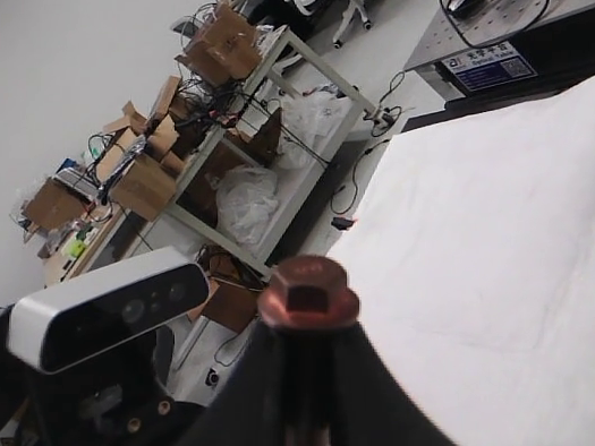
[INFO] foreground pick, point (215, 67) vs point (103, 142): Point (215, 67).
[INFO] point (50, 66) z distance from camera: 3.8 m.
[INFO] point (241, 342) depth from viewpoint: 2.7 m.
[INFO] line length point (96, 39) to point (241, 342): 2.5 m.
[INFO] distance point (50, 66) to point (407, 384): 3.9 m.
